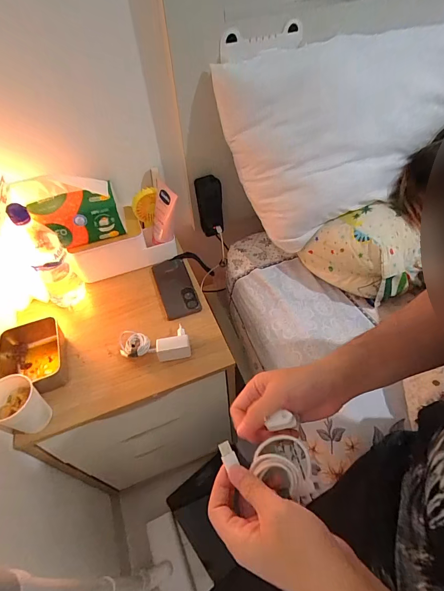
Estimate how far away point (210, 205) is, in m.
0.769
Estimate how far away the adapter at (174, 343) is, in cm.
61.8
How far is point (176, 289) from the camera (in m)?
0.719
